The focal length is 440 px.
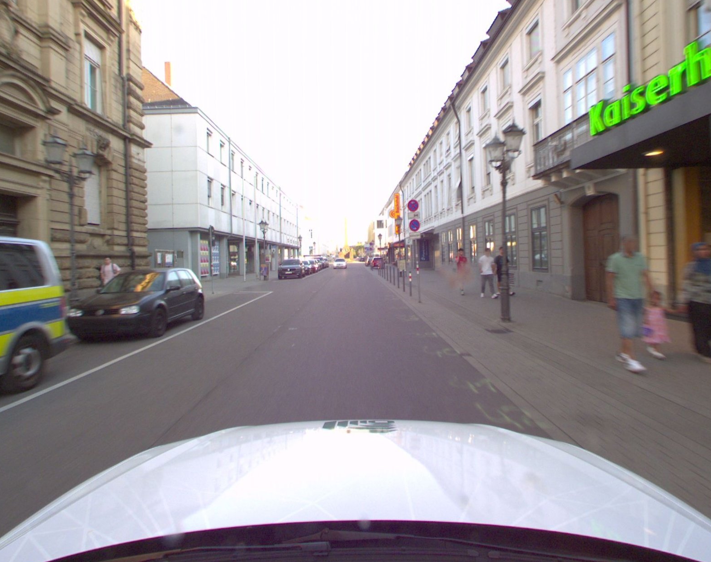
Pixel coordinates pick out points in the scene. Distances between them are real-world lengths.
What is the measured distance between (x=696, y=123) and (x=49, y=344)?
9779 mm

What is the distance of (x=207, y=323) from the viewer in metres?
11.2

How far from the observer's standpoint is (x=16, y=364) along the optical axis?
17.2 ft

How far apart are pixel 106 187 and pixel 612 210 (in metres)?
19.5

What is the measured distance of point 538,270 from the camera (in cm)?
1684

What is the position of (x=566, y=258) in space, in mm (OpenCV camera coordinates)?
(6993, -771, 14554)

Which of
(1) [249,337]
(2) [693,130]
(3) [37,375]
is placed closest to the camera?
(3) [37,375]

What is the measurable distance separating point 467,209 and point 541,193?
10.6 metres

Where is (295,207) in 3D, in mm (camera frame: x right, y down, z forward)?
(-10780, -13391, 78776)

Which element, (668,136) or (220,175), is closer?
(668,136)

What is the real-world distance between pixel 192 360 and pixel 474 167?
845 inches

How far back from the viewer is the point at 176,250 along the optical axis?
29.2 m

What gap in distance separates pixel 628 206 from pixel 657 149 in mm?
3362

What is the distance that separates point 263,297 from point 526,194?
1148cm

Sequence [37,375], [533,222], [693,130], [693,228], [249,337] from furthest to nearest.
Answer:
[533,222] > [693,228] > [249,337] > [693,130] > [37,375]

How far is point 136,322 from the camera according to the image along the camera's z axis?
8608mm

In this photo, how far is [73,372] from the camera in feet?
21.3

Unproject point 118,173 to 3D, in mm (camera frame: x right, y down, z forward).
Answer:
(-10646, -4800, 19450)

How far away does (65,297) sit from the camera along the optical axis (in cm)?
617

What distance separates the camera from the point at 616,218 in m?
12.4

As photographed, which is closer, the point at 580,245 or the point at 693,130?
the point at 693,130

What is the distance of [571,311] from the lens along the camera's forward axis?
11.5 meters

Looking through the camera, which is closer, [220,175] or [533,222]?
[533,222]
